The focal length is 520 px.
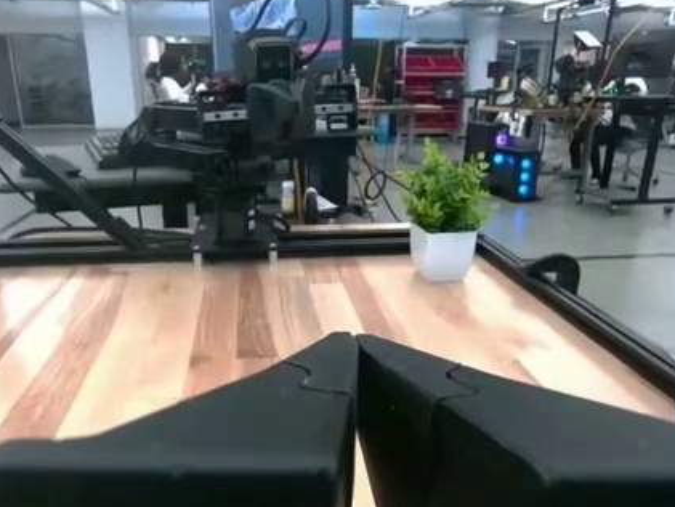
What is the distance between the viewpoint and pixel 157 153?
85.1 centimetres

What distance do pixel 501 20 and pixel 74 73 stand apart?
12.462 feet

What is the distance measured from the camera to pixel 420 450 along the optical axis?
2.92 inches

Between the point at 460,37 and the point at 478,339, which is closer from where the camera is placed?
the point at 478,339

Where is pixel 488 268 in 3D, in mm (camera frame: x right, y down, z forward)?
(207, 22, 739)

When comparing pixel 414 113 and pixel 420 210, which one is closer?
pixel 420 210

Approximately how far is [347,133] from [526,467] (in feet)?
1.927

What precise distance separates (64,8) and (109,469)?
5.053 m

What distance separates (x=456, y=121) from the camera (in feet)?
16.609

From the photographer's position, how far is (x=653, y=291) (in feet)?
9.257

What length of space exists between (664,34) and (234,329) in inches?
173.28

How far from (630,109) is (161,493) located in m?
4.659

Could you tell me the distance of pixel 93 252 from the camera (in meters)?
0.715

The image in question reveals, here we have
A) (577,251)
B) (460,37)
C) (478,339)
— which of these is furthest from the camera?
(460,37)

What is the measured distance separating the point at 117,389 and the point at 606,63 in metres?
4.518

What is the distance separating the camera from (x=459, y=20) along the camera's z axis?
16.122ft

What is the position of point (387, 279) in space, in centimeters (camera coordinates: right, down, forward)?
(6.3, 3.5, 68.8)

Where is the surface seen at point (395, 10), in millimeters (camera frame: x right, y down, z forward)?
(515, -2214, 4842)

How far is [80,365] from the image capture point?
459 mm

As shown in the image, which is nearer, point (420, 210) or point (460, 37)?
point (420, 210)

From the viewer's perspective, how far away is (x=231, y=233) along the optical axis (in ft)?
2.433

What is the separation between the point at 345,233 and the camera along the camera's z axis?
830mm

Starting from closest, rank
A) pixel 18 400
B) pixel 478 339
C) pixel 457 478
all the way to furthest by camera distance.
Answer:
pixel 457 478
pixel 18 400
pixel 478 339
